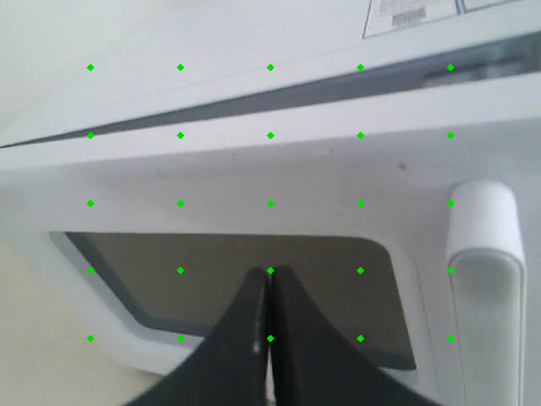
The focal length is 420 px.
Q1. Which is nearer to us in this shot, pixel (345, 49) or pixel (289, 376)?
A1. pixel (289, 376)

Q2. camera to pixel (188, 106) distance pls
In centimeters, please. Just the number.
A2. 22.9

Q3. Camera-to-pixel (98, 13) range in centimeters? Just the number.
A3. 55.0

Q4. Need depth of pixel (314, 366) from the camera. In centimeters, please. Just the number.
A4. 7.0

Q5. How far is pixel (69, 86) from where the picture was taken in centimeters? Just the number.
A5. 37.1

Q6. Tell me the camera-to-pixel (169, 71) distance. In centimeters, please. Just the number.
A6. 30.0

